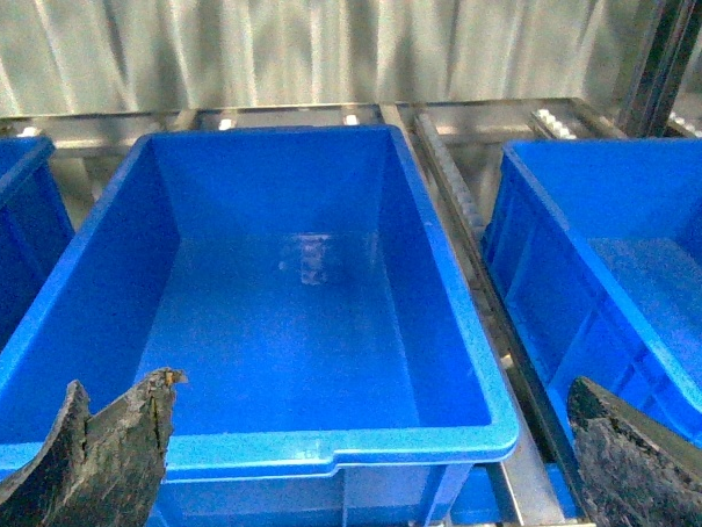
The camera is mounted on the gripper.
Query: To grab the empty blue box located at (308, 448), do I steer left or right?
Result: left
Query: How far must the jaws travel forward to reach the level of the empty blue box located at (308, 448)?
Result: approximately 11.1 centimetres
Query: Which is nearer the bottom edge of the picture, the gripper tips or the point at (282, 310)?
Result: the gripper tips
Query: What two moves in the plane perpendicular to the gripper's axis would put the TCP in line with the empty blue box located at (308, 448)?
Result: left: 2.2 centimetres and down: 15.0 centimetres
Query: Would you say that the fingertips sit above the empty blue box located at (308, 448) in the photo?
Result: yes
